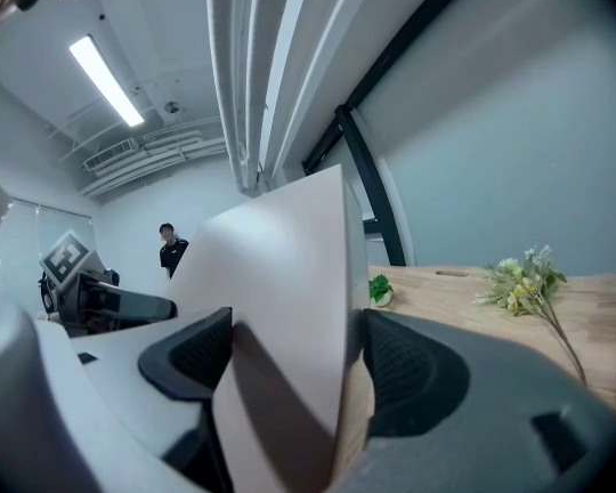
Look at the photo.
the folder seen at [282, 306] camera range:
9.0 centimeters
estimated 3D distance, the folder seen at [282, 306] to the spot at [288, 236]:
4.2 centimeters
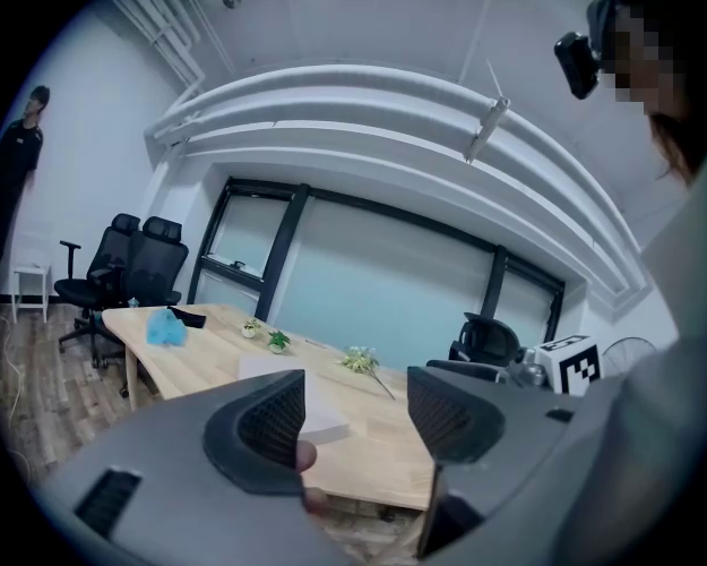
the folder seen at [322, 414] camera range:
34.3 centimeters
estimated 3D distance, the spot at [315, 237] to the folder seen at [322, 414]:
122.9 centimeters
